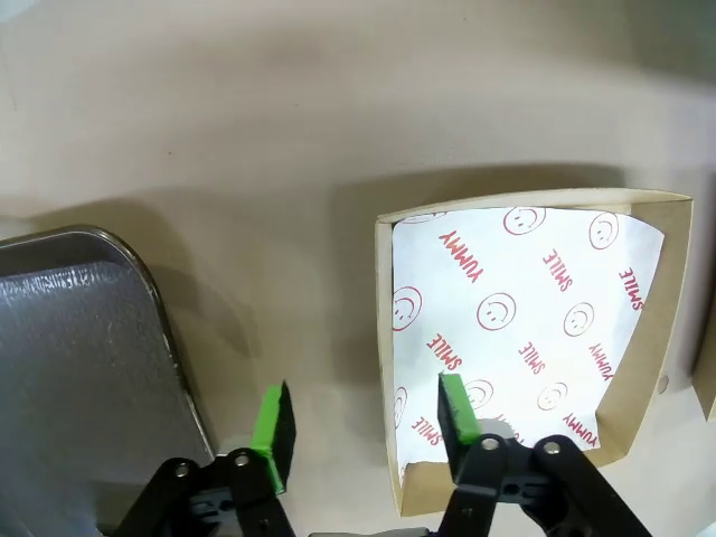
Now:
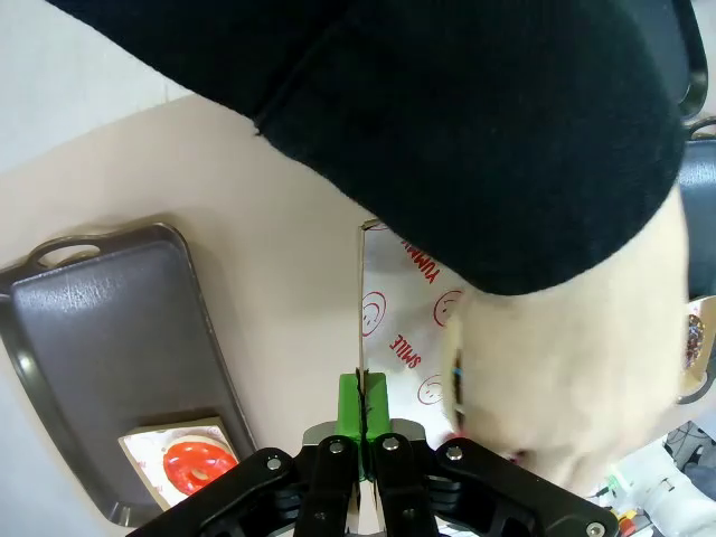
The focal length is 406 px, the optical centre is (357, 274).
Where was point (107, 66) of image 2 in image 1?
out of view
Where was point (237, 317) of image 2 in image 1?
hidden
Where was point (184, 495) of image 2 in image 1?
out of view
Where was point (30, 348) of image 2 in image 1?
out of view
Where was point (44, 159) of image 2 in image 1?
out of view
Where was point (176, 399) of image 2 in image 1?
hidden
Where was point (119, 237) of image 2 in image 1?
[21, 248]
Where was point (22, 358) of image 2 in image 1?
out of view
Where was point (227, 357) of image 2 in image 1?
hidden
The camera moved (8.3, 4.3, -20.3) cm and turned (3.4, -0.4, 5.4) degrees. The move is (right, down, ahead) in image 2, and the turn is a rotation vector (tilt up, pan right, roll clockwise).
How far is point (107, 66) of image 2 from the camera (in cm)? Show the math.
Match in image 1: out of view, so can't triangulate
Estimated depth ≈ 30.4 cm
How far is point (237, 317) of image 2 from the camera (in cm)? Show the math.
Match in image 1: hidden, so can't triangulate
Estimated depth ≈ 37.9 cm
